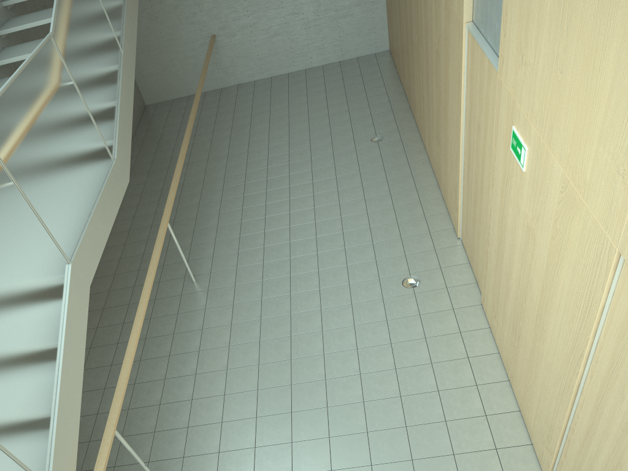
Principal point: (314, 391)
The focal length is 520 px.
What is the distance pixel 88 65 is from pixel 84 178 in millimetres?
1189

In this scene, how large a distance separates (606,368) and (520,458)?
1.50 m

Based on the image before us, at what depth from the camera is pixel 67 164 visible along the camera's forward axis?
3.94 metres

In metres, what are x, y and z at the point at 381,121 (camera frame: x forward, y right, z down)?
(7.79, 1.00, -4.04)

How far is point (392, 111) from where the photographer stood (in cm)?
791

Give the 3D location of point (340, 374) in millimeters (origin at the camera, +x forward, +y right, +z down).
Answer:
(4803, 246, -157)

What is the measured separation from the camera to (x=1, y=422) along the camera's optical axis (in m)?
2.87

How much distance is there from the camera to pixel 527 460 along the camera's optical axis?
392cm

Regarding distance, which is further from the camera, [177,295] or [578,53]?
[177,295]

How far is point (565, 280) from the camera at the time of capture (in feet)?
9.34

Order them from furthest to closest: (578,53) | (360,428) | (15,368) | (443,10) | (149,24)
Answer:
(149,24), (443,10), (360,428), (15,368), (578,53)

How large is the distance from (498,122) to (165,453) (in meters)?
3.68

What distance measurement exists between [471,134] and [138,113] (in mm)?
7431

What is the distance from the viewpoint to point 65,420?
134 inches

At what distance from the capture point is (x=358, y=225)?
6.22 metres

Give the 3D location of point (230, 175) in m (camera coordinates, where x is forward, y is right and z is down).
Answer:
(7.61, -1.21, -3.15)

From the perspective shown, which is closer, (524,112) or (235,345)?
(524,112)

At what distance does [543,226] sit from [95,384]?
435 centimetres

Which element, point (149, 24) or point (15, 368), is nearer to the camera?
point (15, 368)

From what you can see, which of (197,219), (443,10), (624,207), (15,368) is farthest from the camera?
(197,219)

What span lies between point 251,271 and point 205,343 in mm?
1161

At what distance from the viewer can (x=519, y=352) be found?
3954 mm

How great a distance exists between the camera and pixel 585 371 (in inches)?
111
